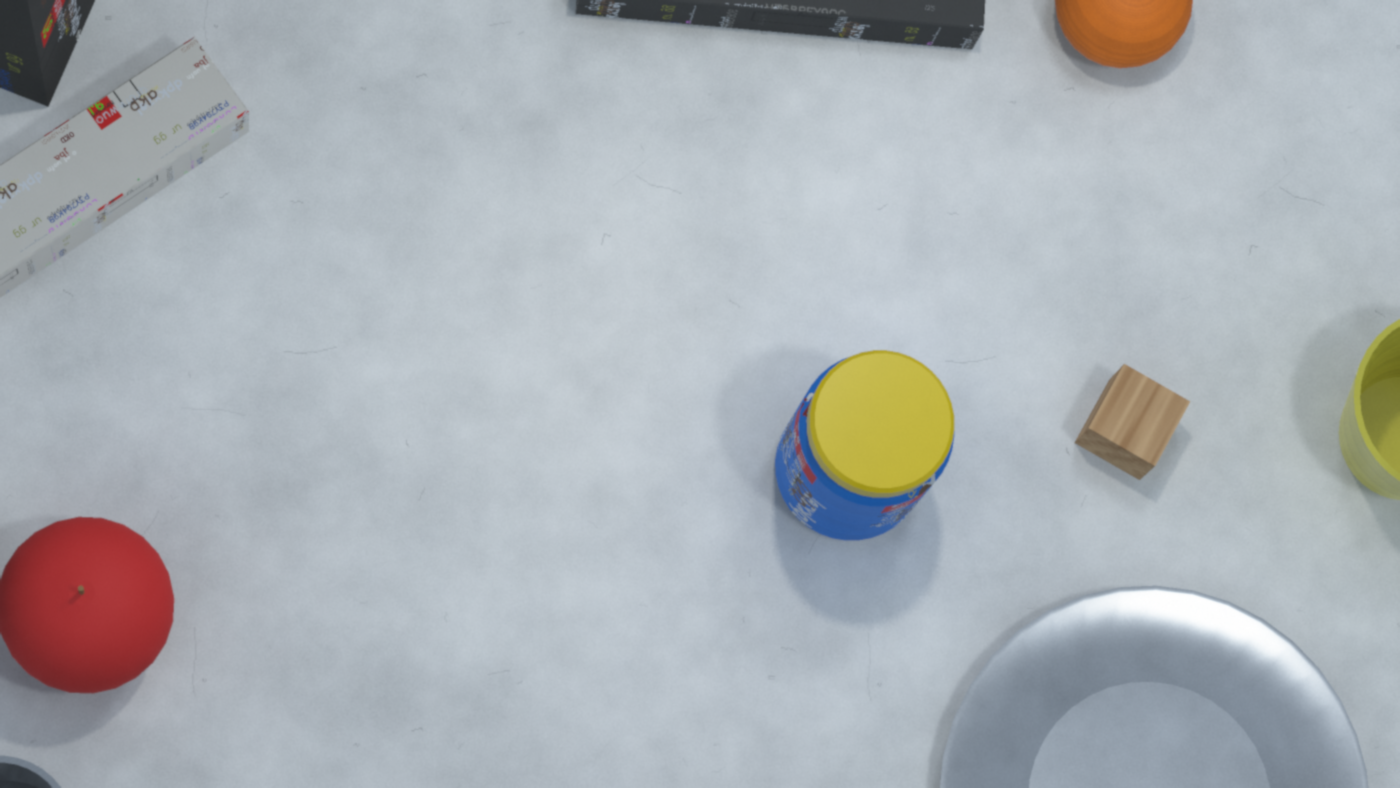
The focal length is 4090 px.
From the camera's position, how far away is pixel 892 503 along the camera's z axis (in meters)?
1.827

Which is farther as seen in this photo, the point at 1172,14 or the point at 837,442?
the point at 1172,14

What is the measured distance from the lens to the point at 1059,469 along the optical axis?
6.351 ft

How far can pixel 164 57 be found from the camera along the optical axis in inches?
74.63

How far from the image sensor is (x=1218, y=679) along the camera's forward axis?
1.915m

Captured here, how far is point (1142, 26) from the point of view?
6.325ft

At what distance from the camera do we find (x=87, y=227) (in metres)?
1.891

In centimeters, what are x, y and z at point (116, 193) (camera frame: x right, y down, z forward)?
(-26.8, -9.2, 188.0)

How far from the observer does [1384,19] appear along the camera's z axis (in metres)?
1.999

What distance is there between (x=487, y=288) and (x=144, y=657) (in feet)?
0.805

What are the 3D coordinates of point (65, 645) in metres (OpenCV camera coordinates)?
(-0.280, 0.111, 1.804)

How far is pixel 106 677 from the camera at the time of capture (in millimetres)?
1818

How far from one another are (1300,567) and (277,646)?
0.483 metres

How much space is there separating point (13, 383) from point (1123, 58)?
21.40 inches

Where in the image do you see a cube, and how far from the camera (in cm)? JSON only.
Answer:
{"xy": [1132, 422], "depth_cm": 190.7}

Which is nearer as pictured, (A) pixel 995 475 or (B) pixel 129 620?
(B) pixel 129 620

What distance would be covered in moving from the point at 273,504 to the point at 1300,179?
51.9 centimetres
